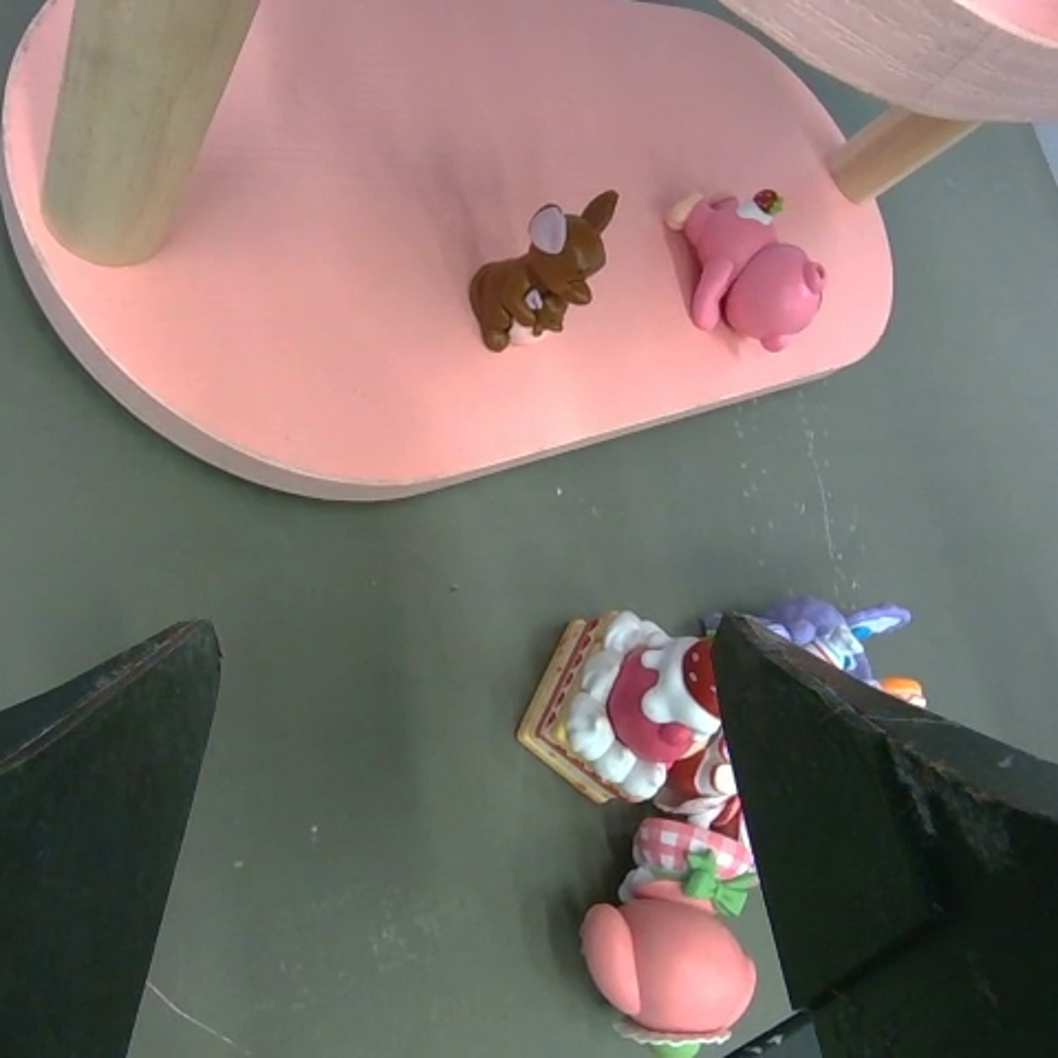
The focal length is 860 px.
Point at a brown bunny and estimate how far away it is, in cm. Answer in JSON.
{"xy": [545, 270], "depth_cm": 24.6}
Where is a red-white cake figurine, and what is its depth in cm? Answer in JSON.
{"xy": [633, 706], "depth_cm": 23.9}
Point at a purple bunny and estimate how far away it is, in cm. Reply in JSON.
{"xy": [832, 629], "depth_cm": 29.7}
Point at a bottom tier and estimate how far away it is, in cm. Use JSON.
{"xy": [336, 289], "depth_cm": 24.4}
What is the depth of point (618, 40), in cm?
35.1
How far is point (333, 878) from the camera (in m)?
0.227
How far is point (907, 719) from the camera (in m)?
0.096
